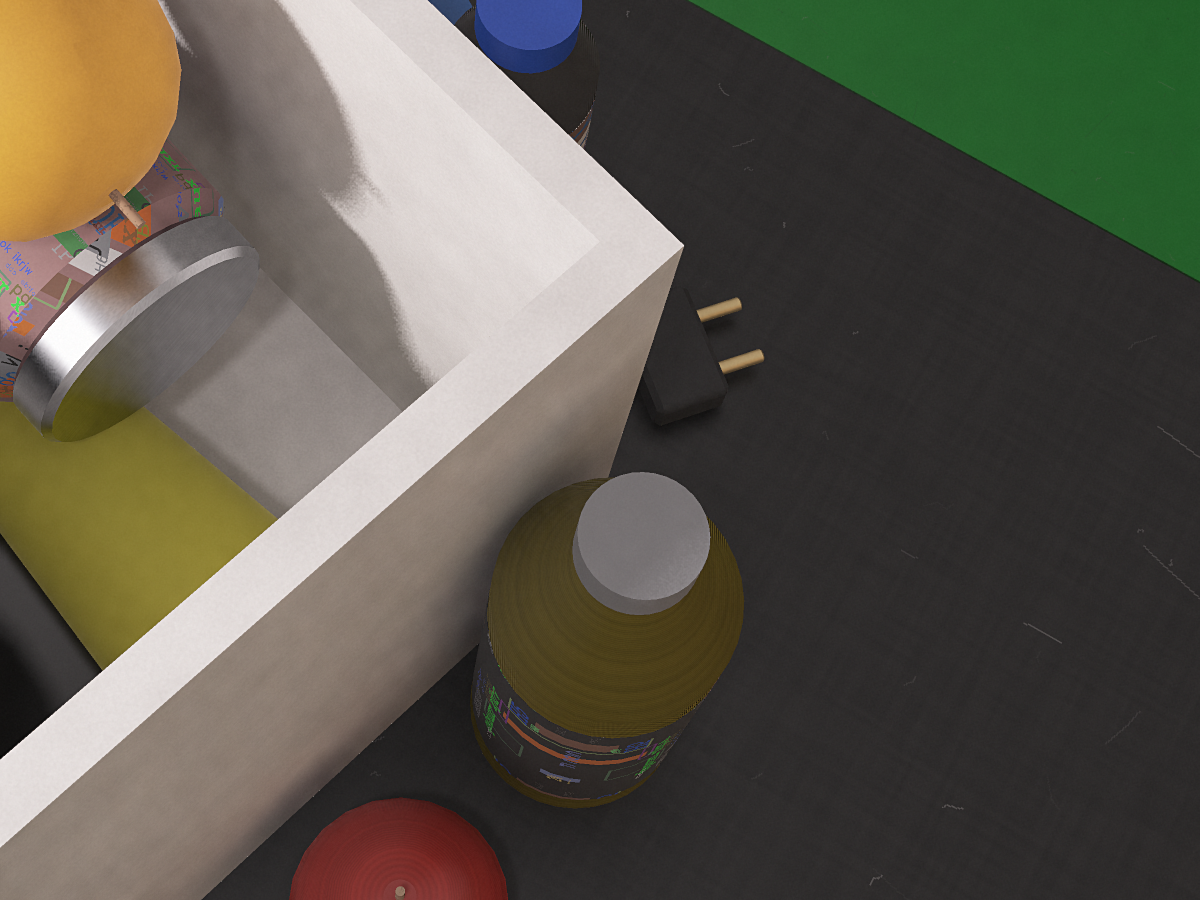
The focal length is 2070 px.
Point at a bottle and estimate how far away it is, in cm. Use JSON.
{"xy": [602, 637], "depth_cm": 48.5}
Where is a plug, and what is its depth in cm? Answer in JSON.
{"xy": [687, 361], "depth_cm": 65.4}
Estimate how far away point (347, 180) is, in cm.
53.7
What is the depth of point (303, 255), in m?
0.615
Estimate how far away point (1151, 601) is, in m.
0.659
